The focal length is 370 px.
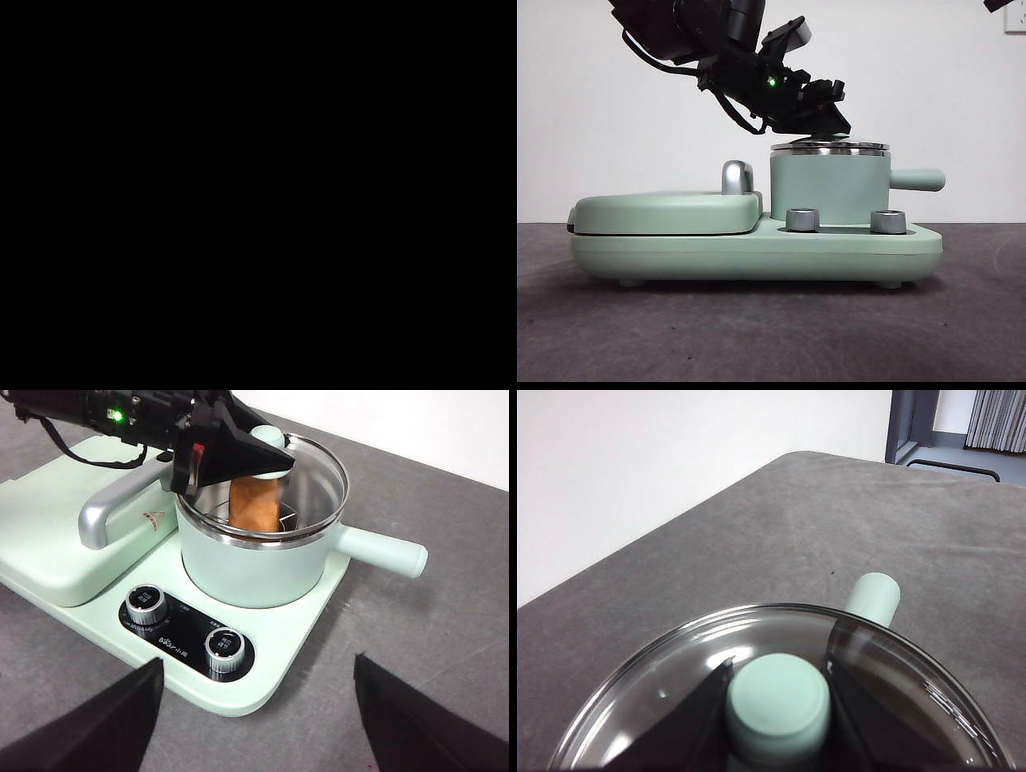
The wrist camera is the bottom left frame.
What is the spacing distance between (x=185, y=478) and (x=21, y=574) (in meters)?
0.172

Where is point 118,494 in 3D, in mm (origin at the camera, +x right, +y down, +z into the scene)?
(-124, -79, 344)

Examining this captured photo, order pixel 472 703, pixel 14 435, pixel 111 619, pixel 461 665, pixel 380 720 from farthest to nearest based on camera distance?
pixel 14 435 > pixel 461 665 > pixel 472 703 > pixel 111 619 > pixel 380 720

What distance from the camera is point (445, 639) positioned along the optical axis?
0.415 m

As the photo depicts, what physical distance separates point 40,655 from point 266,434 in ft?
0.976

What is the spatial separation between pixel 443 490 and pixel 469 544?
12.5cm

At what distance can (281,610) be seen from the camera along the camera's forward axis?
1.178ft

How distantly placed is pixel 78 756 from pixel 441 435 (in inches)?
27.38

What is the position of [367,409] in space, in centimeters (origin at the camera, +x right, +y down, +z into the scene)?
(19.6, -29.6, 64.7)

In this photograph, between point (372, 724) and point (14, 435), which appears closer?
point (372, 724)

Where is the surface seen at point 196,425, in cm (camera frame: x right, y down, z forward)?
(-4.1, -11.1, 26.9)

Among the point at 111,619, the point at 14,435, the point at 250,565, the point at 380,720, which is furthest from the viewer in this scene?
the point at 14,435

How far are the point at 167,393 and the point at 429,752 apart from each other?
0.272 metres

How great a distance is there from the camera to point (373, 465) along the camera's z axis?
0.639m

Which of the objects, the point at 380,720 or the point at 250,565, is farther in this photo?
the point at 250,565

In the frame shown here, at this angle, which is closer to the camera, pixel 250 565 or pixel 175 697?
pixel 250 565

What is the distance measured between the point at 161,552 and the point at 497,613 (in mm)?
395

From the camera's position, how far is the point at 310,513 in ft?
1.260

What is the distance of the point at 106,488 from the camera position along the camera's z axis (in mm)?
347

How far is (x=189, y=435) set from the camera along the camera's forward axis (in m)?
0.276

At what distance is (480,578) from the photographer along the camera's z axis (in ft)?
1.574

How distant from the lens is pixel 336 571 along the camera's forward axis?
0.396m

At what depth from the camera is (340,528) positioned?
0.342 metres
